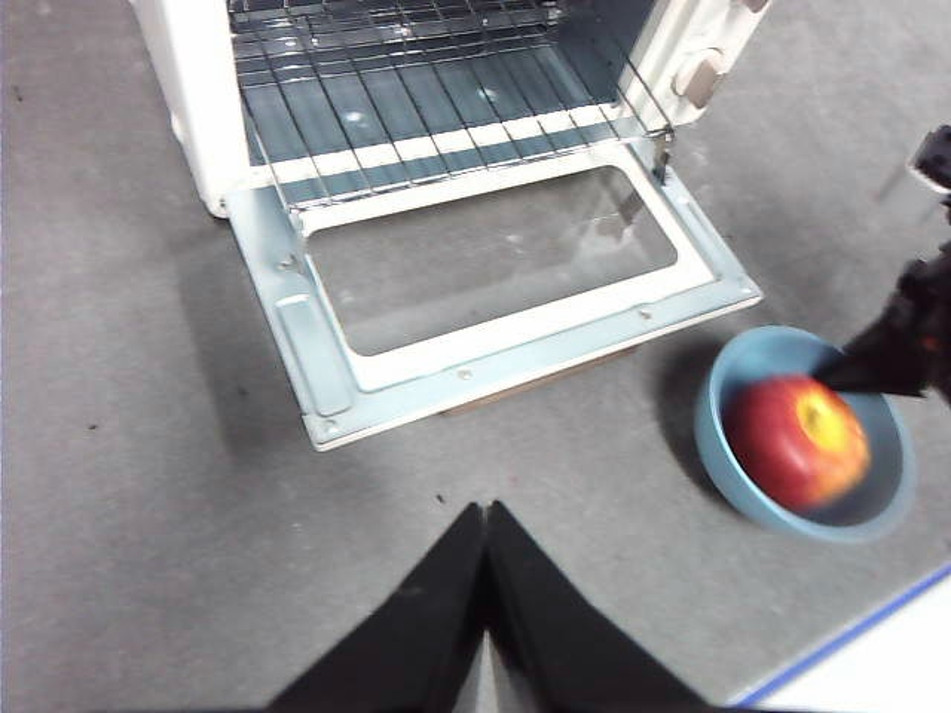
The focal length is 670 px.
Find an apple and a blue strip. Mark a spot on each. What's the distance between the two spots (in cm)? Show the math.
Apple: pixel (797, 438), depth ≈ 35.9 cm
Blue strip: pixel (916, 590), depth ≈ 40.3 cm
Gap in the image plane ≈ 13.2 cm
Depth gap = 40.3 − 35.9 = 4.4 cm
Total distance = √(gap in the image plane² + depth gap²) = √(13.2² + 4.4²) = 13.9 cm
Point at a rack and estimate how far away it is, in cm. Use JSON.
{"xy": [372, 97], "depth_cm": 47.3}
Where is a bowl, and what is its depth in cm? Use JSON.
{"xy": [764, 352], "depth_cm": 41.7}
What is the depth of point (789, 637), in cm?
37.3
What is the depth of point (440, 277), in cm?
44.0
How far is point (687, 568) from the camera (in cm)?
38.0
